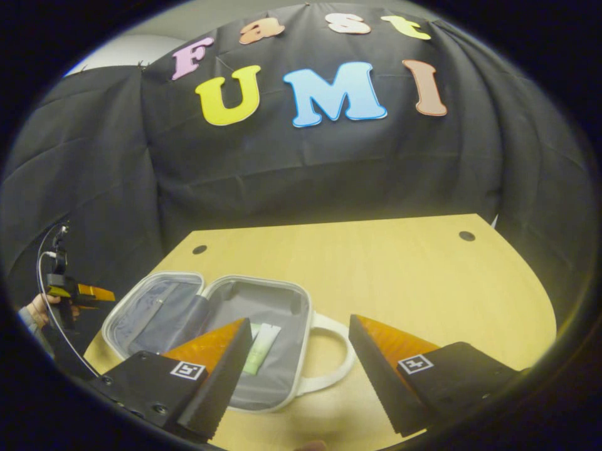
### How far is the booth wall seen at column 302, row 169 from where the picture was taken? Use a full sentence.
The picture puts the booth wall seen at column 302, row 169 at a depth of 72.0cm.

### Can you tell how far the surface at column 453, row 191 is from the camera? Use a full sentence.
In camera coordinates, the surface at column 453, row 191 has a depth of 61.7cm.

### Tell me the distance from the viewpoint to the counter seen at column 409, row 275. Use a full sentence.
The picture puts the counter seen at column 409, row 275 at a depth of 37.3cm.

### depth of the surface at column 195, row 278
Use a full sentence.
The depth at the surface at column 195, row 278 is 38.5cm.

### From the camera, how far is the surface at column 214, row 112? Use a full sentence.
The picture puts the surface at column 214, row 112 at a depth of 67.0cm.

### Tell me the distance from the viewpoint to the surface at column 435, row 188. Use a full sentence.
The depth of the surface at column 435, row 188 is 63.4cm.

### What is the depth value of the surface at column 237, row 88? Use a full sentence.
As far as I can tell, the surface at column 237, row 88 is 61.2cm from the camera.

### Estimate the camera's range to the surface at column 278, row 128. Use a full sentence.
As far as I can tell, the surface at column 278, row 128 is 66.8cm from the camera.

